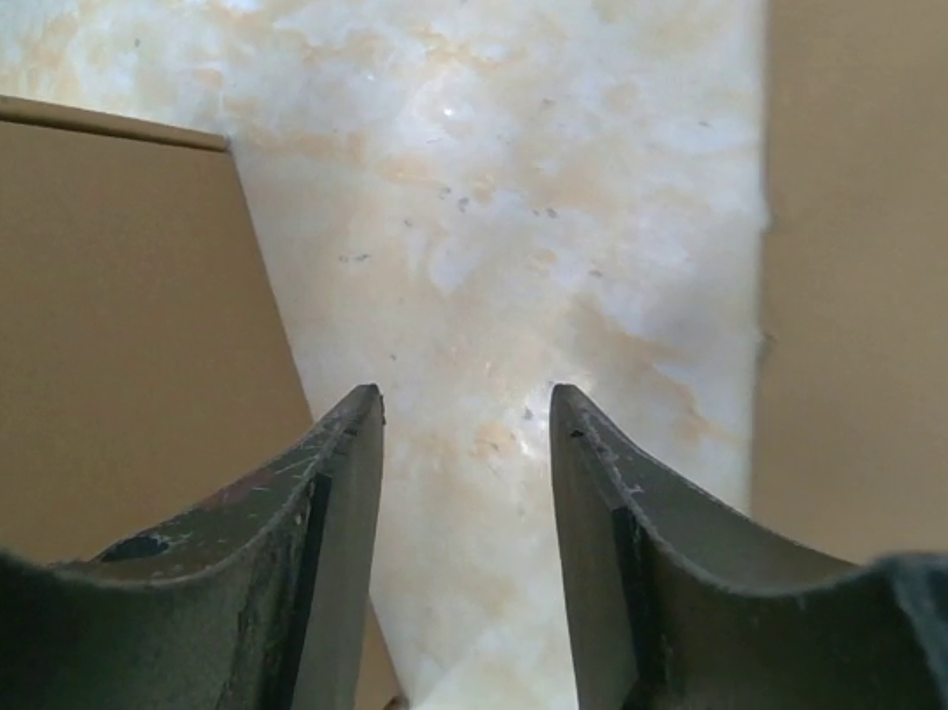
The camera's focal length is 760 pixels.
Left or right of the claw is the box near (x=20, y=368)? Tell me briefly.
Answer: I'd say left.
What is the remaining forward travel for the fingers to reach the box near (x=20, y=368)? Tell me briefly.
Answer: 0.6 inches ahead.
